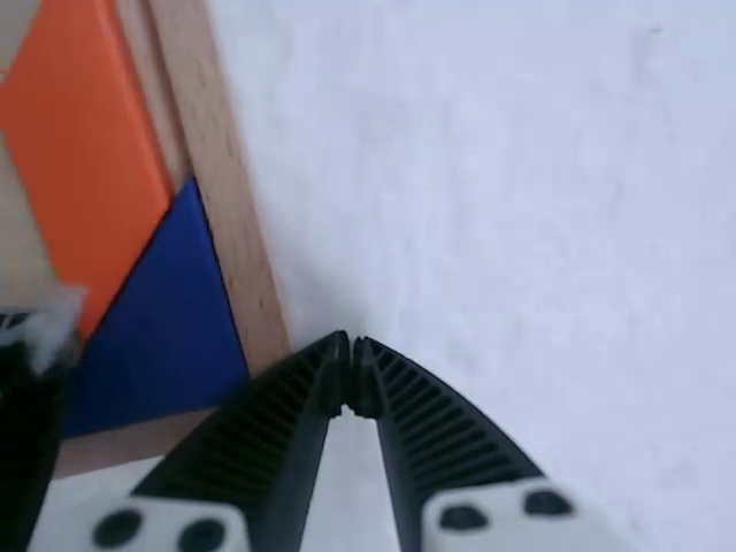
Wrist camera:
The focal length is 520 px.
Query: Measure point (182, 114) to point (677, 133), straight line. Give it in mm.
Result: About 107 mm, straight-line.
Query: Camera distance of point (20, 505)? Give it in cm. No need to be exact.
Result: Point (20, 505) sits about 8 cm away.
